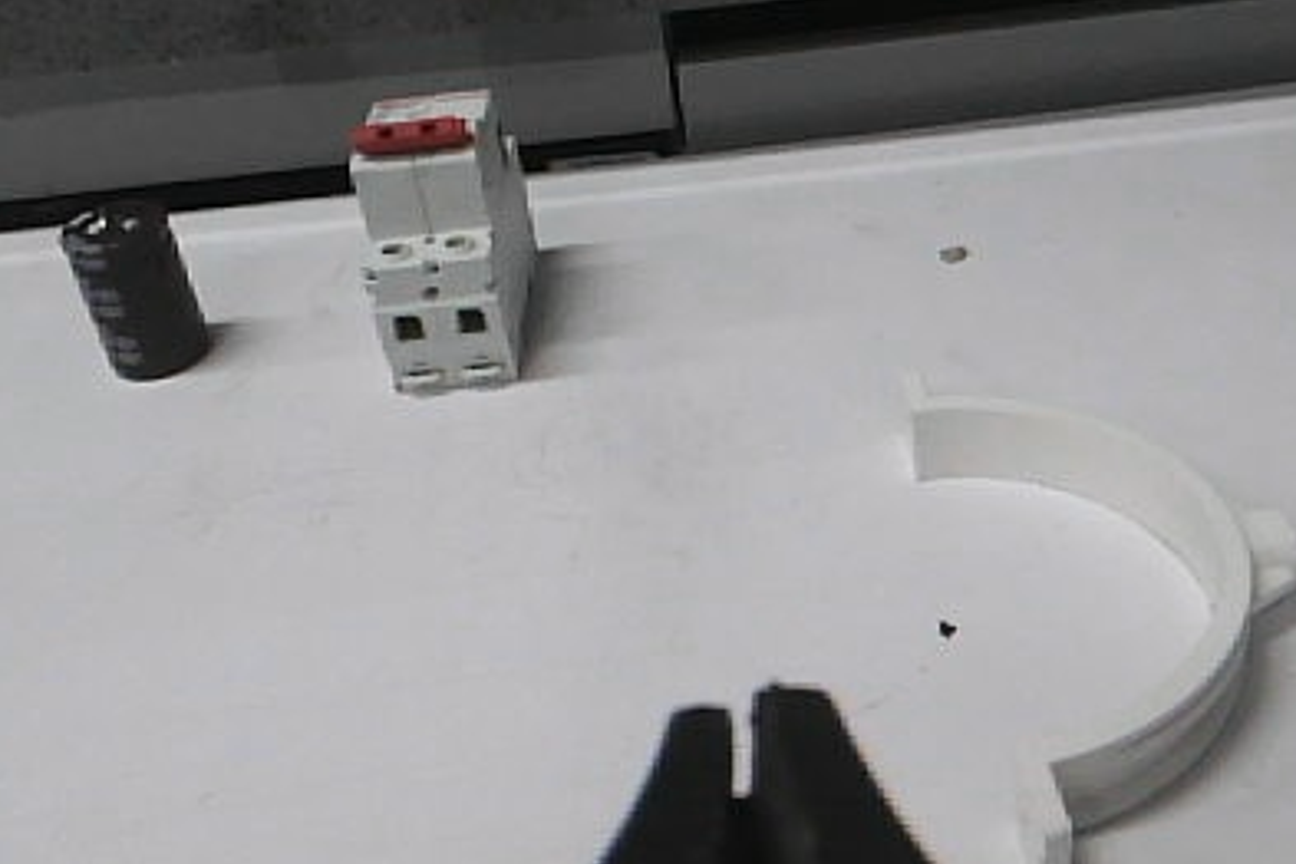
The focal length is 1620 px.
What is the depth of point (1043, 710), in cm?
33.7
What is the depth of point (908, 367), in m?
0.45
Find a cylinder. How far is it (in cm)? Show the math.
Position in the image: (117, 245)
Endpoints: (102, 204), (172, 375)
Size in the image = √((172 - 102)² + (375 - 204)²) = 185 px
Actual size ≈ 5.4 cm
Depth = focal length · actual size / size in the image = 1620 · 5.4 / 185 = 47.3 cm
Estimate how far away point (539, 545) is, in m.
0.40
